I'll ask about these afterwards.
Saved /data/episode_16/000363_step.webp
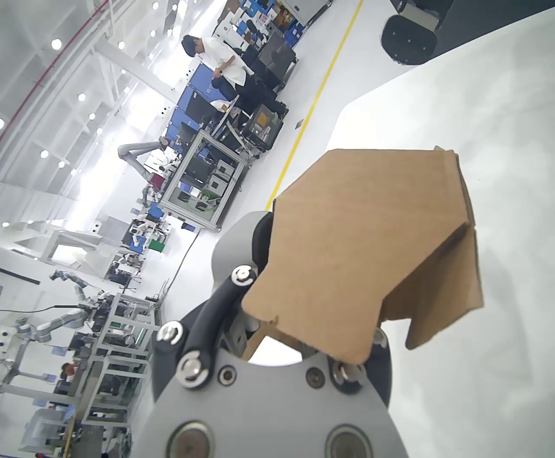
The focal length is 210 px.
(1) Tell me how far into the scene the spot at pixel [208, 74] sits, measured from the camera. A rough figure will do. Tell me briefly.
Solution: Around 5.8 m.
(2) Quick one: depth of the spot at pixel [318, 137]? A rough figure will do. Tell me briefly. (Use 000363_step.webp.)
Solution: 2.0 m from the camera.
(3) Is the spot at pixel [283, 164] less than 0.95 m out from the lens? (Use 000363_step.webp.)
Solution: No.
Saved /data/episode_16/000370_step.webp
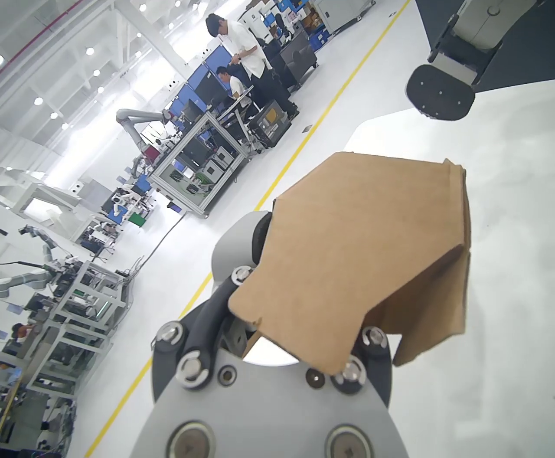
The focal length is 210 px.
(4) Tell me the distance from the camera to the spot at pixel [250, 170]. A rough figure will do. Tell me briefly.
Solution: Roughly 2.9 m.
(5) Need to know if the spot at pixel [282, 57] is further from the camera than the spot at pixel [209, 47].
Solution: No.
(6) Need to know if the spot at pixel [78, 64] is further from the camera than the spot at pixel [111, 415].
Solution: Yes.
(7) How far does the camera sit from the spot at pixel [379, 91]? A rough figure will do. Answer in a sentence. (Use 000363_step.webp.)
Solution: The spot at pixel [379, 91] sits about 0.5 m away.
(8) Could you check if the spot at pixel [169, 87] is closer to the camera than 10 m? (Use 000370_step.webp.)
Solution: Yes.
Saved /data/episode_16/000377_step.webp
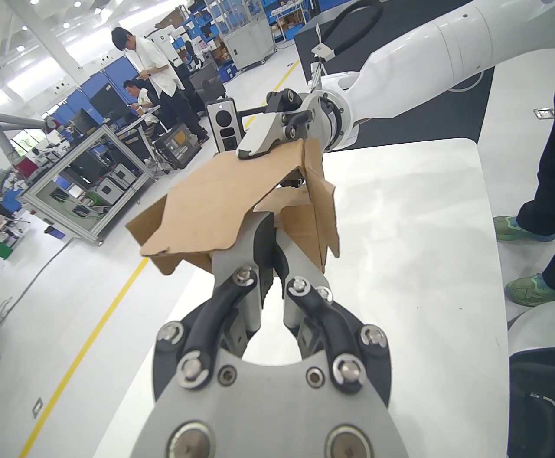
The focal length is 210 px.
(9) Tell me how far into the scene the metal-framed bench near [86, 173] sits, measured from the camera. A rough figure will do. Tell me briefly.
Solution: Around 2.7 m.
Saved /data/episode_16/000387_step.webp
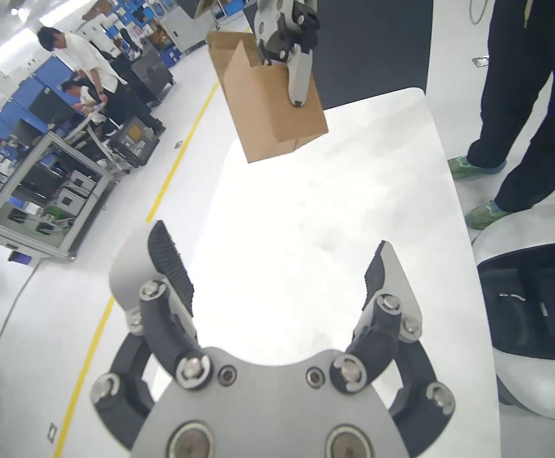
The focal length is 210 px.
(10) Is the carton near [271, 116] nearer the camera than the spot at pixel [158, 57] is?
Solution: Yes.
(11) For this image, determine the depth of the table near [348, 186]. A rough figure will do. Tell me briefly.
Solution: 0.5 m.
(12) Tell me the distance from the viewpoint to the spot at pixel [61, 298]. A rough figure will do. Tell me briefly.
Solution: Estimated at 2.0 m.
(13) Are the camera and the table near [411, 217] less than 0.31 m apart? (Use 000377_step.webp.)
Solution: No.
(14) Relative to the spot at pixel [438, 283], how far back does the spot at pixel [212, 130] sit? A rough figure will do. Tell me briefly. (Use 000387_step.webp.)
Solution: About 2.0 m.
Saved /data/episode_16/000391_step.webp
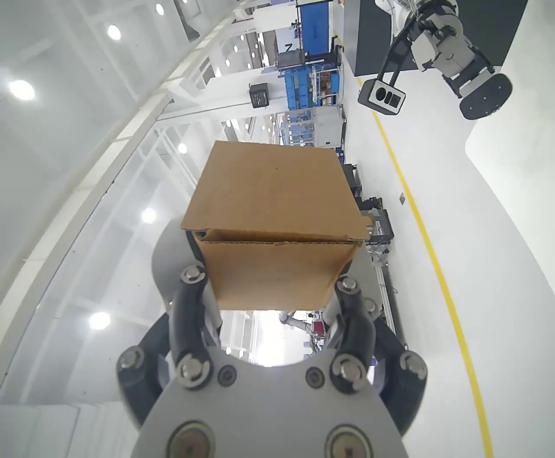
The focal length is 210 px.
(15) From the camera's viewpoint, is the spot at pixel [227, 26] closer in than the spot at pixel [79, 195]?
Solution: No.
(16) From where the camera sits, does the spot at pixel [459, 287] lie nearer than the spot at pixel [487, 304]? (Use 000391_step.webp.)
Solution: No.
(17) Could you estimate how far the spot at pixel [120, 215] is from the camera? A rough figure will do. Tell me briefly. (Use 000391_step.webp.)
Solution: 5.6 m.
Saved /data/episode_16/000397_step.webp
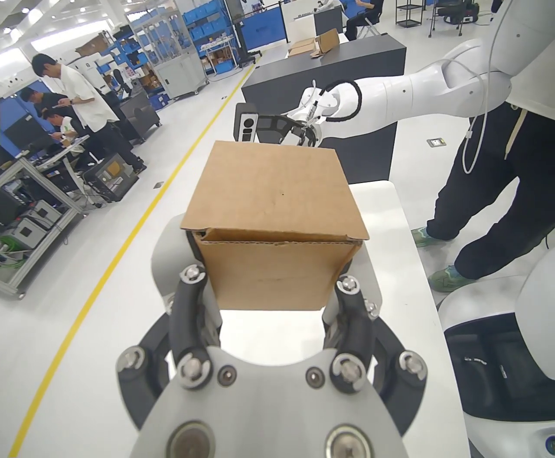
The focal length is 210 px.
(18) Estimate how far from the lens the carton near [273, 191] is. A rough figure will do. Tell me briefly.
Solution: Depth: 0.1 m.
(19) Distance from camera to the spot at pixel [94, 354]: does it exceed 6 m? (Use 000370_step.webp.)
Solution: No.
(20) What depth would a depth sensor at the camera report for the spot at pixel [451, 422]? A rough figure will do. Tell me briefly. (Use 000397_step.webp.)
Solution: Depth: 0.3 m.
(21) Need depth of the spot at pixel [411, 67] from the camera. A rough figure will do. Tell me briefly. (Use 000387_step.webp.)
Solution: Looks like 0.9 m.
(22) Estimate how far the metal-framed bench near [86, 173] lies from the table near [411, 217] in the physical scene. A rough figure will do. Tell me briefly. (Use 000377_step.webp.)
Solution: About 3.7 m apart.
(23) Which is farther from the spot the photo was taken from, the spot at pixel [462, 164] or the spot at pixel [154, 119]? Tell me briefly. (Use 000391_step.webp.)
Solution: The spot at pixel [154, 119], I'd say.
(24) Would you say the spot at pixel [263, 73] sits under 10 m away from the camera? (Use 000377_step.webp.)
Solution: Yes.
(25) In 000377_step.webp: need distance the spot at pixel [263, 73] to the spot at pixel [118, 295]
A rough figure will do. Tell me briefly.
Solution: Around 4.9 m.
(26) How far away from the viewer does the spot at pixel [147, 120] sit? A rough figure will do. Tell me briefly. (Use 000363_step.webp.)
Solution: Roughly 6.5 m from the viewpoint.
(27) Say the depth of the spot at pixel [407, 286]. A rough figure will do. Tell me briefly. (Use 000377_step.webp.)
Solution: Looks like 0.3 m.
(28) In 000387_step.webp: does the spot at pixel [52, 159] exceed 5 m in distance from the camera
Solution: No.
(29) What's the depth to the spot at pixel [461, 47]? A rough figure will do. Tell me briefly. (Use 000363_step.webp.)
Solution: 0.4 m from the camera.
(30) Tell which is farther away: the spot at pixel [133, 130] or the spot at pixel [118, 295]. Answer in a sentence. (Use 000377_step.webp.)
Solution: The spot at pixel [133, 130] lies farther out.
